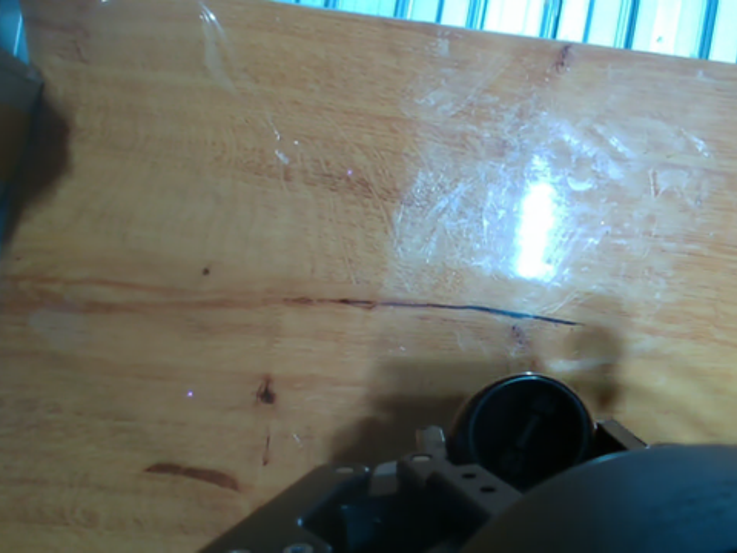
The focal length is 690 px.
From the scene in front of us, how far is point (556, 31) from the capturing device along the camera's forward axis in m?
0.421

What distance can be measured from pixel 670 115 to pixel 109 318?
37.0 cm

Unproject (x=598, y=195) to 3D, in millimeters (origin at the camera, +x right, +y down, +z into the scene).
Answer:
(138, -49, 413)

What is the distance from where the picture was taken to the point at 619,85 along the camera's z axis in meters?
0.412

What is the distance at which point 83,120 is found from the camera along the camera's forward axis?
46.0 centimetres

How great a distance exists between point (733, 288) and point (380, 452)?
0.232 meters

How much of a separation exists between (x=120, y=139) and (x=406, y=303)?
0.213 metres

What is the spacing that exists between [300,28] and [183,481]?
29.5 centimetres

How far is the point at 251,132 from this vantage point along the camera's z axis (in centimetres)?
44.5

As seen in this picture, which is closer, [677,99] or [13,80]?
[677,99]

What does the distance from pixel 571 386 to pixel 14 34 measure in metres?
0.424

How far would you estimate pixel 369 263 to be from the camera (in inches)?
17.02

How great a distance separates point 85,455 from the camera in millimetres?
456

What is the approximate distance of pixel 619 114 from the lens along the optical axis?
41.2cm

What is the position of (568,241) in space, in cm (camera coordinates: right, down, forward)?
(12.1, -2.1, 41.5)

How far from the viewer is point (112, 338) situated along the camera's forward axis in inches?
17.92

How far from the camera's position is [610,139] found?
1.353ft

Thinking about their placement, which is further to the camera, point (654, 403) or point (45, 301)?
point (45, 301)

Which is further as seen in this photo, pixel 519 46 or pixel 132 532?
pixel 132 532

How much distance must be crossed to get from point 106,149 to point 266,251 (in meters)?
0.124

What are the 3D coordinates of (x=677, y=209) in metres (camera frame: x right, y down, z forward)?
(0.184, -0.040, 0.406)
